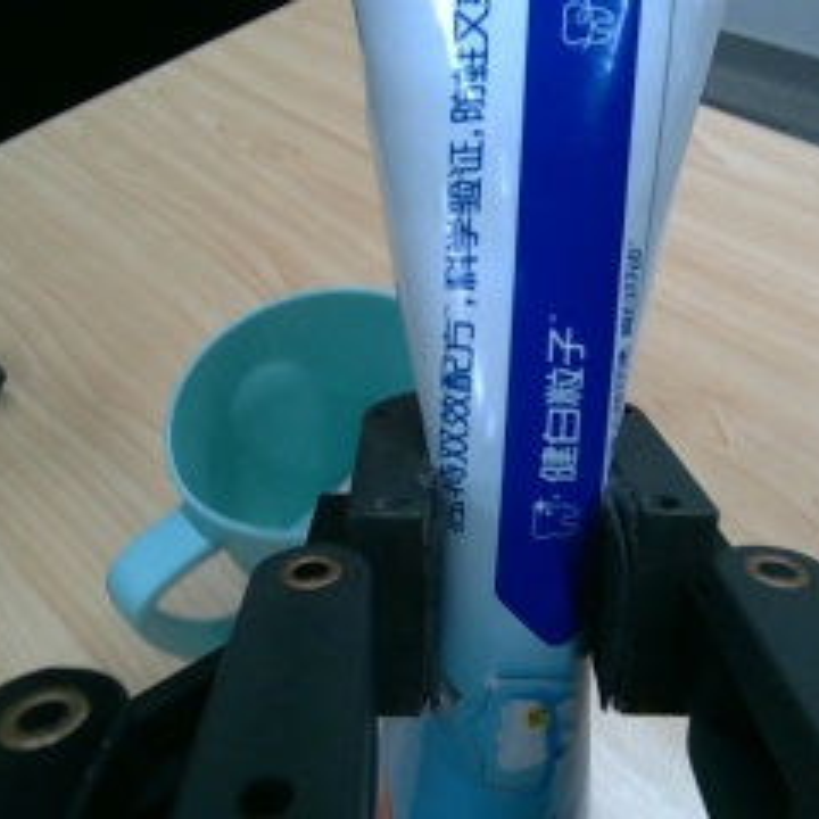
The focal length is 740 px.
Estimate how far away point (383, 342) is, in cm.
23.8
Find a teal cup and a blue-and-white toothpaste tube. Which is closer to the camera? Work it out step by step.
Teal cup: at (281, 383), depth ≈ 24.3 cm
Blue-and-white toothpaste tube: at (530, 93), depth ≈ 6.9 cm
Comparison: 6.9 < 24.3
Closer: blue-and-white toothpaste tube
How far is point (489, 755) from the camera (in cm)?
8.5
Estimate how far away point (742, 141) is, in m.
0.429
